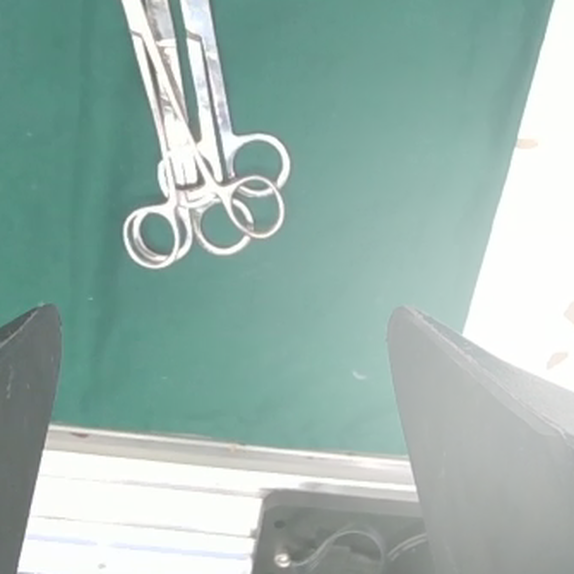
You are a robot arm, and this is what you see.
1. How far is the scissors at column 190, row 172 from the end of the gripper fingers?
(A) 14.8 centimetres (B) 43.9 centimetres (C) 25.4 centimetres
(A)
